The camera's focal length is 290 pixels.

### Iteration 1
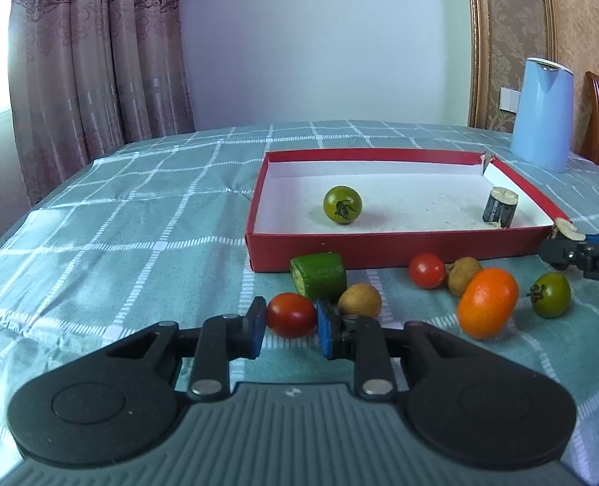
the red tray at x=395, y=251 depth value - 0.198 metres

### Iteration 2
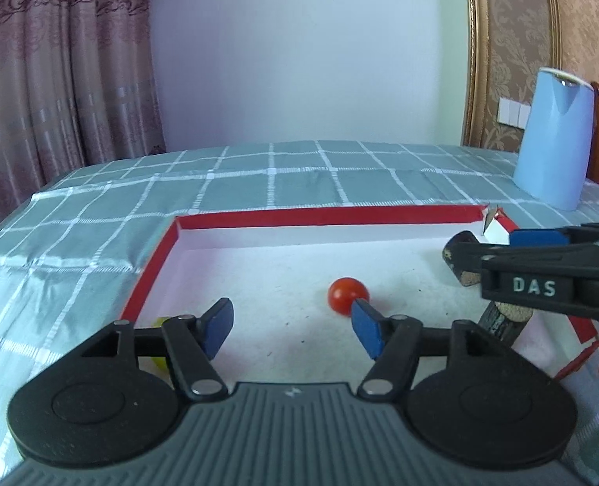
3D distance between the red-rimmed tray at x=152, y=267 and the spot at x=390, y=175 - 0.345 metres
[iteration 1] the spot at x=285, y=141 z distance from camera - 0.497 metres
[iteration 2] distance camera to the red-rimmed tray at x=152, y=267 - 0.193 metres
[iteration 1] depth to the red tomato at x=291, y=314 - 0.141 metres
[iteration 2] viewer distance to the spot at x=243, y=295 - 0.209 metres
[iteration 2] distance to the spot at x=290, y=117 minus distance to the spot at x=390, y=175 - 0.604 metres
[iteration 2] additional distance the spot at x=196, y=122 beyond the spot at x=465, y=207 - 0.819 metres
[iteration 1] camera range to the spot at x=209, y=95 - 1.148 metres
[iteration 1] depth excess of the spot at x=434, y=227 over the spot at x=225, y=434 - 0.208 metres
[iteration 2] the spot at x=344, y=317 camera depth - 0.192 metres
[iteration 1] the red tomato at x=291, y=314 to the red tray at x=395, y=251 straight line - 0.096 metres
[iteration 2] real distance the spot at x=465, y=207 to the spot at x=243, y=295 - 0.226 metres
